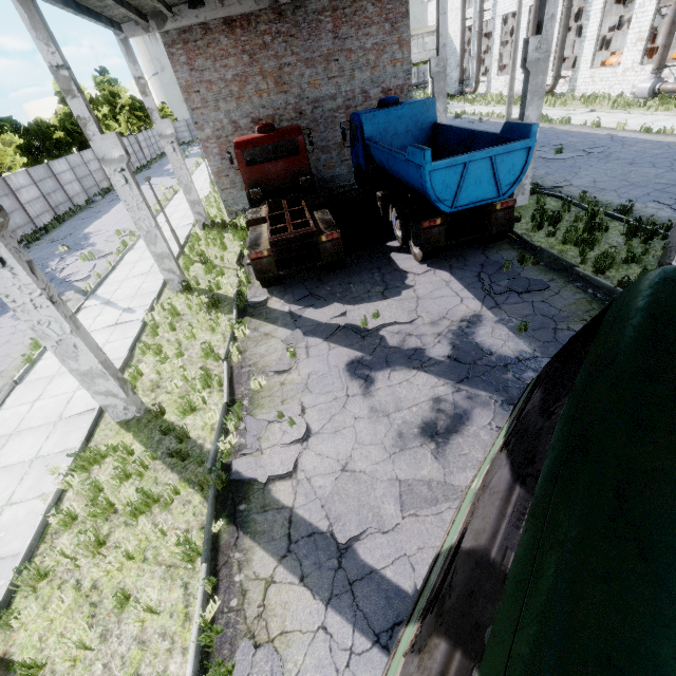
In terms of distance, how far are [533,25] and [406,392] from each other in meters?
40.9

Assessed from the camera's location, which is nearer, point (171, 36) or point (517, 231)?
point (517, 231)

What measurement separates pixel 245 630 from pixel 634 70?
37.9 m

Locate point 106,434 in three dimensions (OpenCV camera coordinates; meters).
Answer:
(-4.86, 2.03, 7.08)

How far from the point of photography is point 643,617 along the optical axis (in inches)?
36.4

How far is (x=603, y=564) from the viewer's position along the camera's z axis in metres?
1.04

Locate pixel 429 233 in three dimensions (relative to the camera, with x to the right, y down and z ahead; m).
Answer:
(2.58, -2.94, 9.55)

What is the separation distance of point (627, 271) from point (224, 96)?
666 inches

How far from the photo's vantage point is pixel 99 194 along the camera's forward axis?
3152 centimetres

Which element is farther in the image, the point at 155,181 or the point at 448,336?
the point at 155,181

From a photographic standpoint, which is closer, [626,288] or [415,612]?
[415,612]

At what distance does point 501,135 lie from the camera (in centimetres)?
914

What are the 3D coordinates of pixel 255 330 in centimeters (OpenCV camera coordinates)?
(-226, -22, 921)

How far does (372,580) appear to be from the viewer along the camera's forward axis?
4.23 meters

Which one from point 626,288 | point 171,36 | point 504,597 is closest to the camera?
point 504,597

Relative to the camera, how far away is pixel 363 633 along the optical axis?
3.85 meters

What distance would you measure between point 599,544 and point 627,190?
15.6m

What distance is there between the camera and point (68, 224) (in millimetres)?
24938

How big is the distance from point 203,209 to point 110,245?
589 cm

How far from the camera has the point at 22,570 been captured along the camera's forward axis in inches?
200

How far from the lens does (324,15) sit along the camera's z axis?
14383 millimetres

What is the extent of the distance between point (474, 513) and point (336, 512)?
10.0ft

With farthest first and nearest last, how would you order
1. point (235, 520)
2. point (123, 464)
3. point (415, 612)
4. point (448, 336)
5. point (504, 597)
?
point (448, 336) → point (123, 464) → point (235, 520) → point (415, 612) → point (504, 597)
